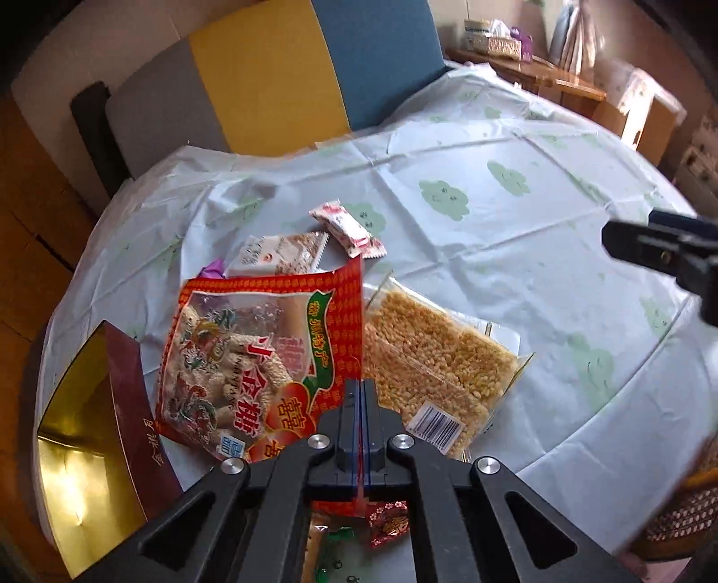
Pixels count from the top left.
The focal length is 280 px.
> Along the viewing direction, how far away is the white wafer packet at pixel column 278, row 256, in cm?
Close to 22.5 cm.
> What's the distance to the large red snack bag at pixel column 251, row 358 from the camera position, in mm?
The depth is 154 mm.
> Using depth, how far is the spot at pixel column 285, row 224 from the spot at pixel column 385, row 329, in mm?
It's about 166 mm.
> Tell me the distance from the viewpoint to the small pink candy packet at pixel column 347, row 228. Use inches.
Roughly 9.1 in from the viewpoint.
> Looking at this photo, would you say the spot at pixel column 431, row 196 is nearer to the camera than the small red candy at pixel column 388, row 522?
No
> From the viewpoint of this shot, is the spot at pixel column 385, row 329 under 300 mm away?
Yes
